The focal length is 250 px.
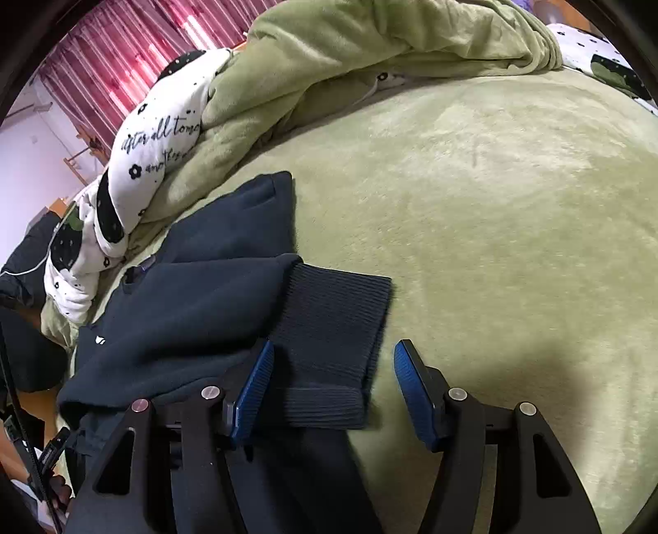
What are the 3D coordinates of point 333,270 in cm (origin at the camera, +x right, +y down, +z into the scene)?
(0.0, -0.6, 14.3)

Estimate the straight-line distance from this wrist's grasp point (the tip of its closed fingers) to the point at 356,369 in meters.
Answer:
0.019

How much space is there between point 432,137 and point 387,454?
0.248m

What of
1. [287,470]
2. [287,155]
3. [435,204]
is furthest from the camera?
[287,155]

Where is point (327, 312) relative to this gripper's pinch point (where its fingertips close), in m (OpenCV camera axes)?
(-0.004, -0.020, 0.003)

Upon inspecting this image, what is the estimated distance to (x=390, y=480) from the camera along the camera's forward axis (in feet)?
0.262

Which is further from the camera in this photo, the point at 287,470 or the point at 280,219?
the point at 280,219

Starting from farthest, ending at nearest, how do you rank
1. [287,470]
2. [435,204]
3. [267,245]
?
[267,245], [435,204], [287,470]

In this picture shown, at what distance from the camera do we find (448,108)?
224mm

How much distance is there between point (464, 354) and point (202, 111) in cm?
47.0

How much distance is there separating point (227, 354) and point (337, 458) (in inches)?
3.27

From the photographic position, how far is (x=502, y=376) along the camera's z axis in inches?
3.28

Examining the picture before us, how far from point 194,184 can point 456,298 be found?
1.337 feet

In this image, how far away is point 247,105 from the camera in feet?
0.957

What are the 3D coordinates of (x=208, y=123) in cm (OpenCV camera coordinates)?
(-20.4, -25.6, 31.8)

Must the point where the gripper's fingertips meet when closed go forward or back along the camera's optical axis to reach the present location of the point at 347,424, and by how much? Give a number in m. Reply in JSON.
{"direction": "back", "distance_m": 0.030}

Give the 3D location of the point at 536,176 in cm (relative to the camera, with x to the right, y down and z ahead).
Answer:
(14.4, -7.4, 12.6)

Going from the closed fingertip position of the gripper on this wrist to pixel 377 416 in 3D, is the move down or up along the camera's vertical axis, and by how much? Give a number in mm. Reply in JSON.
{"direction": "down", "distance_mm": 23}

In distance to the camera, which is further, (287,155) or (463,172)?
(287,155)

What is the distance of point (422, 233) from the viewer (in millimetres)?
145

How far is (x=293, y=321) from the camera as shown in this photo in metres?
0.134

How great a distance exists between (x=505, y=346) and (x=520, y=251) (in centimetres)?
5.4

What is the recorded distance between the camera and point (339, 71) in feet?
0.879

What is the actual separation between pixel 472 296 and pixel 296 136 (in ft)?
1.140

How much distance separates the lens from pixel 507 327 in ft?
0.306

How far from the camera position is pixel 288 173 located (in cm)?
24.0

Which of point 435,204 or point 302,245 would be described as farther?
point 302,245
